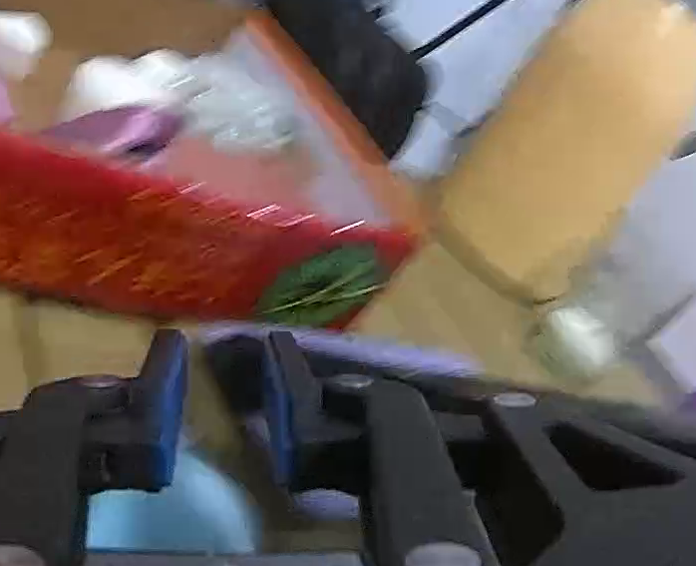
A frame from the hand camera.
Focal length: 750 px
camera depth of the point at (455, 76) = 53.8 inches
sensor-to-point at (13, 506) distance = 2.8 inches
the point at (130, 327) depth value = 11.0 inches
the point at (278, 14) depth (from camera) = 24.3 inches
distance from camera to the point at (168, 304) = 11.2 inches
